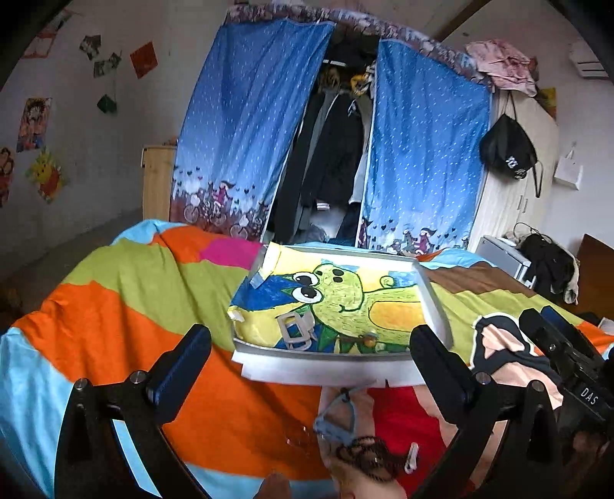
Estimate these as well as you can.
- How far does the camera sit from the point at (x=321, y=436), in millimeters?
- 249mm.
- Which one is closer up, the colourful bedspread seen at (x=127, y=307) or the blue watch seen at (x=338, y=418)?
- The blue watch.
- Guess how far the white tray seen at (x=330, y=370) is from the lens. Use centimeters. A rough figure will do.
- 31cm.
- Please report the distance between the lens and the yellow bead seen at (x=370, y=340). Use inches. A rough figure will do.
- 14in.
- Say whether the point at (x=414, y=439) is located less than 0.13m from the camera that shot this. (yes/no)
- No.
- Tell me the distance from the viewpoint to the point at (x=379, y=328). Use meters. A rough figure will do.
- 0.38m.
